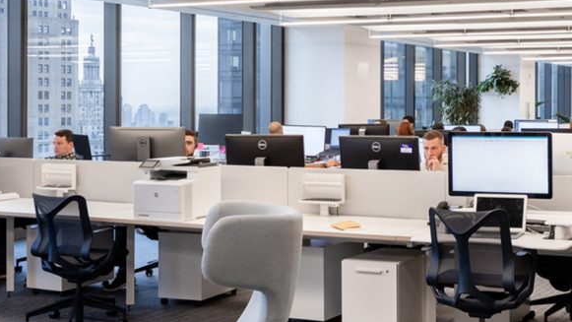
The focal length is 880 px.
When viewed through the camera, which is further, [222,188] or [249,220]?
[222,188]

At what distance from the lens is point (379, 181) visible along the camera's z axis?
6034mm

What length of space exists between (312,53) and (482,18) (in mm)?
4391

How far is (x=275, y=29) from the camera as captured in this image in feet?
50.8

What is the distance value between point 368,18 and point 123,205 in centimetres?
532

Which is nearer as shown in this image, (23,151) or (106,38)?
(23,151)

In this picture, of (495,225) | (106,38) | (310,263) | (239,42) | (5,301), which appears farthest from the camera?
(239,42)

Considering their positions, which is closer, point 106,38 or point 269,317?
point 269,317

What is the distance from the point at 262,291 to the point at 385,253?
8.87 feet

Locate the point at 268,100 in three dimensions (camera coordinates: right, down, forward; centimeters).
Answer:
(-28, -105, 1558)

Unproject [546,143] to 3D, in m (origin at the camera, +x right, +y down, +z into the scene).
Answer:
(1.51, -0.10, 4.99)

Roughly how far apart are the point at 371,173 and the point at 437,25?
22.4 feet

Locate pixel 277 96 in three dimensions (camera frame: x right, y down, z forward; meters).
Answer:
(-0.13, -1.11, 15.52)

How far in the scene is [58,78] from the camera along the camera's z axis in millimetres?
11513

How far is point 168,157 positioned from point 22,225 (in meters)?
1.50

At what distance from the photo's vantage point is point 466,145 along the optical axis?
5.20 meters

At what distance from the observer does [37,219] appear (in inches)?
255

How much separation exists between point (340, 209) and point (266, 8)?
5200 mm

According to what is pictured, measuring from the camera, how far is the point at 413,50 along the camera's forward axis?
19307mm

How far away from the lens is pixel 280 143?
680 centimetres

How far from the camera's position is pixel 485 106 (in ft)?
74.3

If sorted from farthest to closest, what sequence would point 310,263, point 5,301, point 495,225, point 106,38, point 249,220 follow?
point 106,38 → point 5,301 → point 310,263 → point 495,225 → point 249,220

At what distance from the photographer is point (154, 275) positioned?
8178mm
